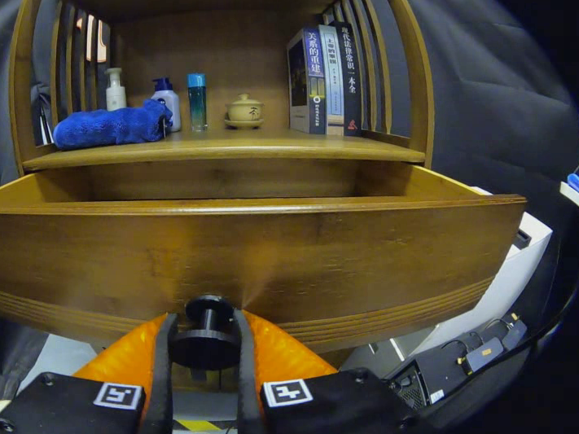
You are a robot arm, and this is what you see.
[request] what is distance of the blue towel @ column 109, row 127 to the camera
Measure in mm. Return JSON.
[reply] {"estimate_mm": 286}
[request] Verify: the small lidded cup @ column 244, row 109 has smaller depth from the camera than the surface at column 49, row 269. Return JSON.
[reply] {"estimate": false}
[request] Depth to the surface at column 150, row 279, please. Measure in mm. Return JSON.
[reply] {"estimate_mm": 131}
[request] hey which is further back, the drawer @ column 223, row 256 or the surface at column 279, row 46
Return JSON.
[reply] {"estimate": "surface at column 279, row 46"}
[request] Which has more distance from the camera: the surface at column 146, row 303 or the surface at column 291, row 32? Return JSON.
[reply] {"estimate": "surface at column 291, row 32"}
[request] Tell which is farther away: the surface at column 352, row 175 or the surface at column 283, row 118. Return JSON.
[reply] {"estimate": "surface at column 283, row 118"}
